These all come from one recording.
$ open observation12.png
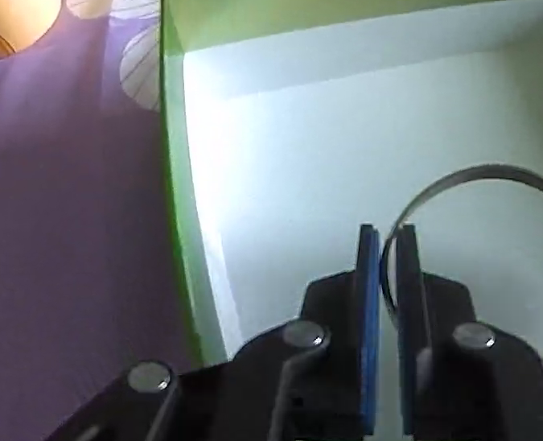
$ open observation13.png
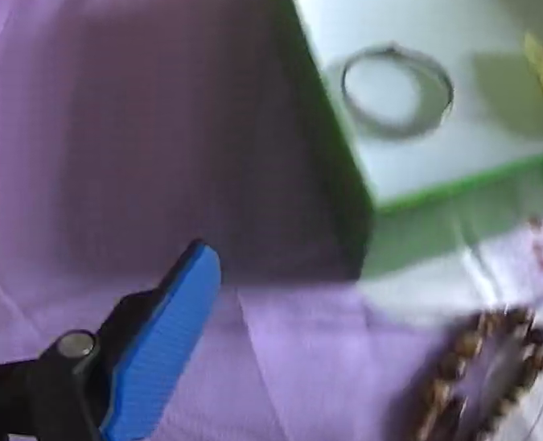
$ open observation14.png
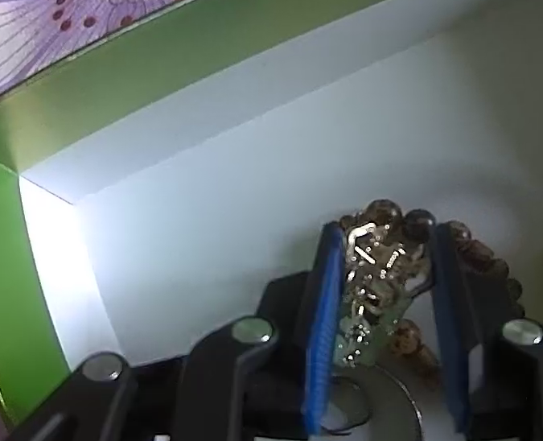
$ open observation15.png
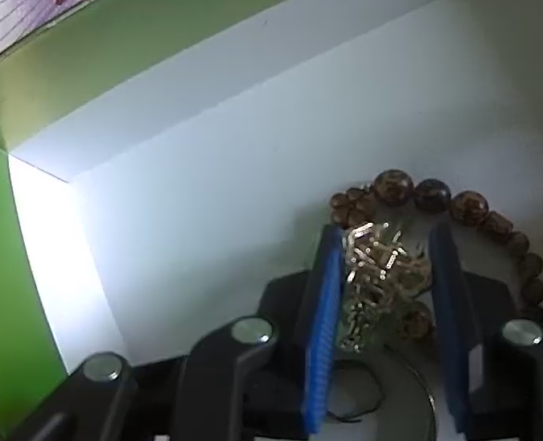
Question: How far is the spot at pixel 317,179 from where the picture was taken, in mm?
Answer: 155 millimeters

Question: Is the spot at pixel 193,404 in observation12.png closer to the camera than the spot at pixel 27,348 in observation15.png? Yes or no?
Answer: yes

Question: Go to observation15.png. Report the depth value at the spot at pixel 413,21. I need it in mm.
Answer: 156 millimeters

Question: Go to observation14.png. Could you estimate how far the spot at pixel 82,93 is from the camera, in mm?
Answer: 123 millimeters

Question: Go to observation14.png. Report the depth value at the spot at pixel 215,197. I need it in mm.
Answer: 172 millimeters

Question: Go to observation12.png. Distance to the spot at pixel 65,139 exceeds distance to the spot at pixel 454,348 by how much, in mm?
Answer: 154 millimeters

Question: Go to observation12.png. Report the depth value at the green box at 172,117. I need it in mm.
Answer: 152 millimeters

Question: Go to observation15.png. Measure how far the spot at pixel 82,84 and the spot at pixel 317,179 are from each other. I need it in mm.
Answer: 77 millimeters

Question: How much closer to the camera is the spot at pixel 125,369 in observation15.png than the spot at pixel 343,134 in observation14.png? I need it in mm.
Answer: 88 millimeters

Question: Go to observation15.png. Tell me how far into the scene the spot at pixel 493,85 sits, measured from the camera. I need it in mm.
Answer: 148 millimeters

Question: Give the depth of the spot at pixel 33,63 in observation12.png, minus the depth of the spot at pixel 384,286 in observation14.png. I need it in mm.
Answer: 110 millimeters

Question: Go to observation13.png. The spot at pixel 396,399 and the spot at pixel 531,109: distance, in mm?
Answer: 171 millimeters

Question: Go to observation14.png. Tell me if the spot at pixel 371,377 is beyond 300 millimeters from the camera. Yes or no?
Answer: no

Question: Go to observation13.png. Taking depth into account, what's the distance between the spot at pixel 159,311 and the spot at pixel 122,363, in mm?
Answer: 16 millimeters

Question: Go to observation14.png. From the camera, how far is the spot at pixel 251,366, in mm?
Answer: 82 millimeters

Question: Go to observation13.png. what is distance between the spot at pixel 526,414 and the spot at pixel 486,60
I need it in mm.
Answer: 196 millimeters

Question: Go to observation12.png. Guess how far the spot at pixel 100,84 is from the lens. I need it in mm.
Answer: 244 millimeters

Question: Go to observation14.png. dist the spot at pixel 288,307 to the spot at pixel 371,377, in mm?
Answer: 69 millimeters

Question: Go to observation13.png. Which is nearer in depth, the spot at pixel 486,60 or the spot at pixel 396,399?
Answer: the spot at pixel 396,399

